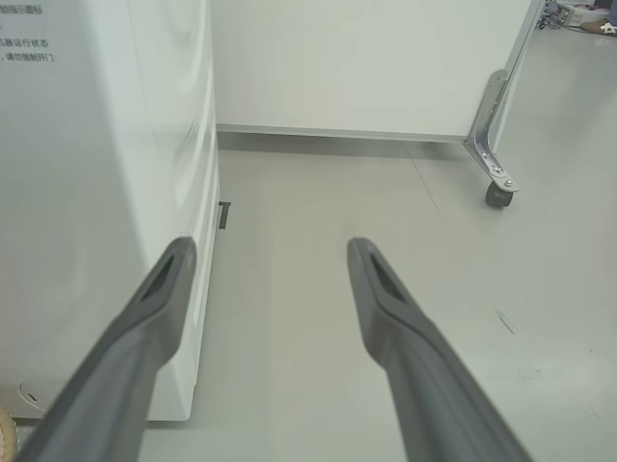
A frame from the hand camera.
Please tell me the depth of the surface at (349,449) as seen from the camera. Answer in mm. The surface at (349,449) sits about 445 millimeters away.
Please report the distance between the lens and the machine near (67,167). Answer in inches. That's 7.3 inches.
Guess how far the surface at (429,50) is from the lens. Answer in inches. That's 30.1 inches.
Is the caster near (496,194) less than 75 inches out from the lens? Yes.
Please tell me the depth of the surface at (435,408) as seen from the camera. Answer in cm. It's about 6.7 centimeters away.
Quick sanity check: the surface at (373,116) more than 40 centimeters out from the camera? Yes.
